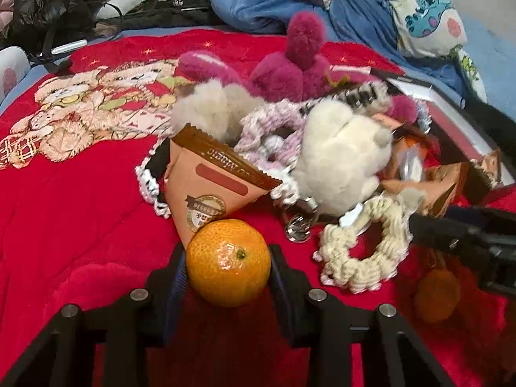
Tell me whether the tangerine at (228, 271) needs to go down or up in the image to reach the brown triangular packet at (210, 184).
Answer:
up
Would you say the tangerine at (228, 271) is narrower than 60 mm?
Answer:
yes
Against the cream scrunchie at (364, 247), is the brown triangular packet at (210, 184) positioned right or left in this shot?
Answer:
left
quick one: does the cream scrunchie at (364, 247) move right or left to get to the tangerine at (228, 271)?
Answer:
left
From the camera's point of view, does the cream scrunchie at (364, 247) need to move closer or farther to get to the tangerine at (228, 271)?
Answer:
closer
